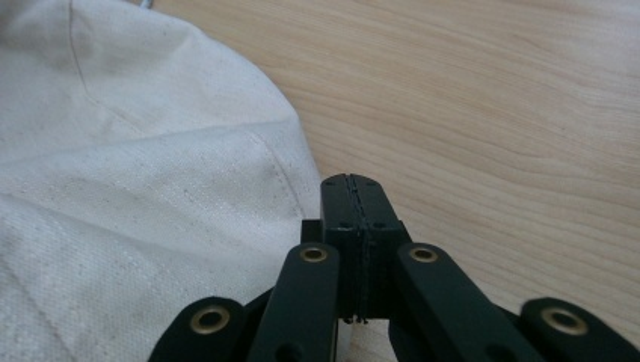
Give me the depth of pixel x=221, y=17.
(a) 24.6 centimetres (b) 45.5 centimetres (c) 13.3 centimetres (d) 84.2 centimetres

a

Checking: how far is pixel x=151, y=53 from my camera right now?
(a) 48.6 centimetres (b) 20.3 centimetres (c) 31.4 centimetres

b

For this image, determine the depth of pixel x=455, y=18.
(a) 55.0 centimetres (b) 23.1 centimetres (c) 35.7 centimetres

b

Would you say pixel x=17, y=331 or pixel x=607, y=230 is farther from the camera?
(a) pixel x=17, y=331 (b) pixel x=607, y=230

b

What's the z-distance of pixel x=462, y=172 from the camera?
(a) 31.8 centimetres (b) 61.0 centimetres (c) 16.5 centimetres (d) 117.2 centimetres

c

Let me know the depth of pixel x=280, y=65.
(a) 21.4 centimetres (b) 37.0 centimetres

a

